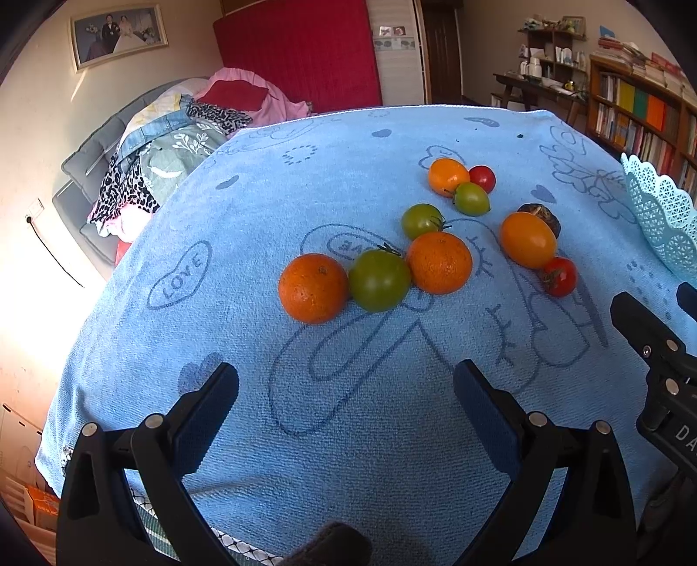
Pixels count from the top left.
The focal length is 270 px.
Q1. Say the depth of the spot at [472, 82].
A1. The spot at [472, 82] sits about 3295 millimetres away.

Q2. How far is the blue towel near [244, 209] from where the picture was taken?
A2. Maybe 252 millimetres.

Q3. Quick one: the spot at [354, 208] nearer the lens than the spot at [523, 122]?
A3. yep

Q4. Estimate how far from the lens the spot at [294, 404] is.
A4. It's 122 millimetres away.

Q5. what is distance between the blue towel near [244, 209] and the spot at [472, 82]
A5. Roughly 5204 millimetres in a straight line.

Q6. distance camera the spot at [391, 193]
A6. Maybe 236 millimetres.

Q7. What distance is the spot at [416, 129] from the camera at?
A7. The spot at [416, 129] sits about 360 millimetres away.

